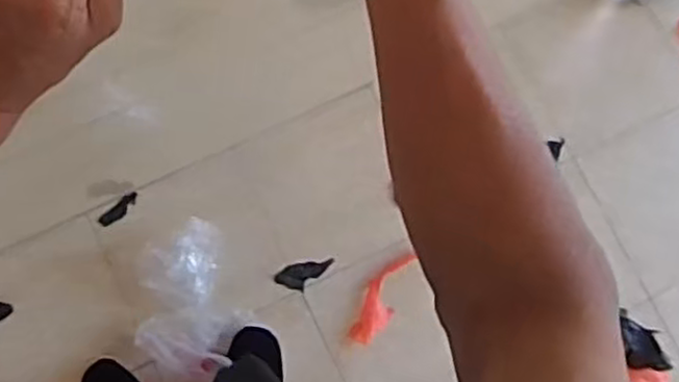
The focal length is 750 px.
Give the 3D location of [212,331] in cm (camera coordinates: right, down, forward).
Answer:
(-21.2, 23.4, 123.2)

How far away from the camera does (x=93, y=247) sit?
4.044 feet

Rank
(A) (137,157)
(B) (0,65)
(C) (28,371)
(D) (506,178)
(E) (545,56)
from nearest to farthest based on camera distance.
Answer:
(B) (0,65), (D) (506,178), (C) (28,371), (A) (137,157), (E) (545,56)

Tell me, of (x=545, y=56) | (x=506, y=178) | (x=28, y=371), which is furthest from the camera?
(x=545, y=56)

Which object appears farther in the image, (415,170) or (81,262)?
(81,262)

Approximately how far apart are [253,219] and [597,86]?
68.7 cm

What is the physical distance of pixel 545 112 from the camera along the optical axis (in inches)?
58.16

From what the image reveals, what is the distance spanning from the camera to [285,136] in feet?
4.323

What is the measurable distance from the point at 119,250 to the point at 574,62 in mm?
911

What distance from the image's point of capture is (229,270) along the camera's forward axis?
130.8 cm

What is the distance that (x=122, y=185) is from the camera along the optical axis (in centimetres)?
126.1

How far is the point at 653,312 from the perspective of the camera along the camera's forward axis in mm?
1430

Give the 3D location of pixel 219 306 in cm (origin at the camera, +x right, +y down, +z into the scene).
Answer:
(-20.4, 19.5, 125.0)

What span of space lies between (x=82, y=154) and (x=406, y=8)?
0.998m

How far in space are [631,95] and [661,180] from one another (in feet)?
0.537

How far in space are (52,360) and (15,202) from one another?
0.269 m

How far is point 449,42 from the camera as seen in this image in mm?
340

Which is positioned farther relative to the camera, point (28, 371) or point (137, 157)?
point (137, 157)

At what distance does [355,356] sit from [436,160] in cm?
96.8

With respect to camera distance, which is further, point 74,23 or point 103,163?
point 103,163

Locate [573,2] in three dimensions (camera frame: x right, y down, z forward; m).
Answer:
(0.445, -0.369, 1.565)

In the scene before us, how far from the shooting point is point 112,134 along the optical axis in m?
1.241

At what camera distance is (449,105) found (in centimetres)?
34.8
